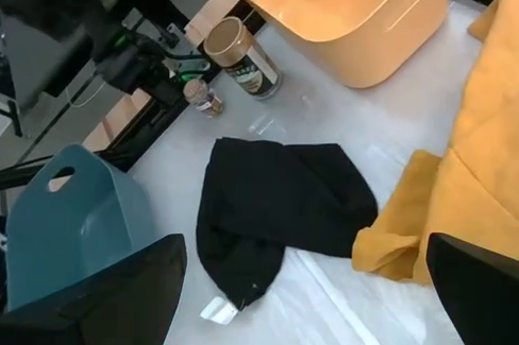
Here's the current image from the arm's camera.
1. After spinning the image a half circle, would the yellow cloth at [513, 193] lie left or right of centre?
left
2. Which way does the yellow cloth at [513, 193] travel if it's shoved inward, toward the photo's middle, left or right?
left
